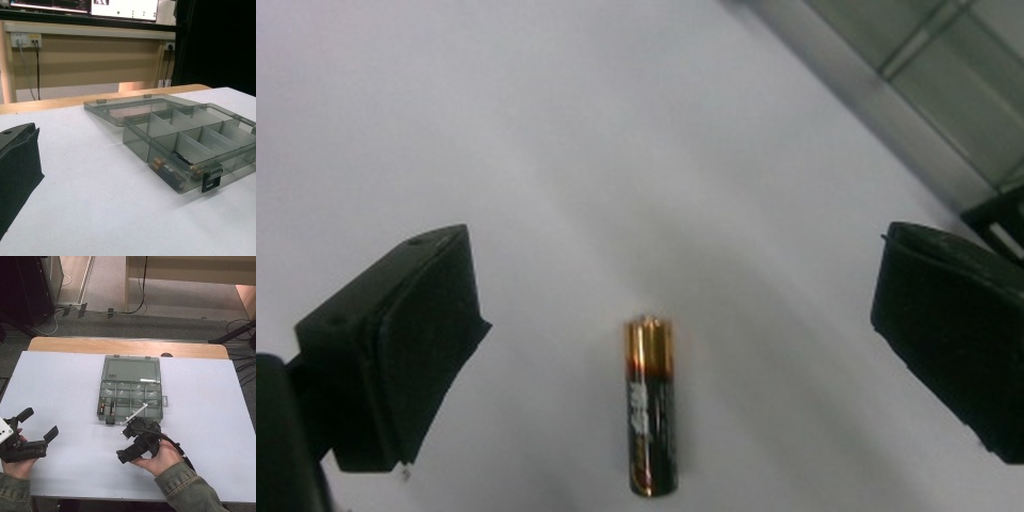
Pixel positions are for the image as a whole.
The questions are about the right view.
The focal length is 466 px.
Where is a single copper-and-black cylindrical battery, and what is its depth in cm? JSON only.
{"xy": [649, 406], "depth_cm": 12.9}
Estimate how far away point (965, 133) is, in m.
0.128
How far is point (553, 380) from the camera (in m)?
0.145
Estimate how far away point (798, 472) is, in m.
0.138
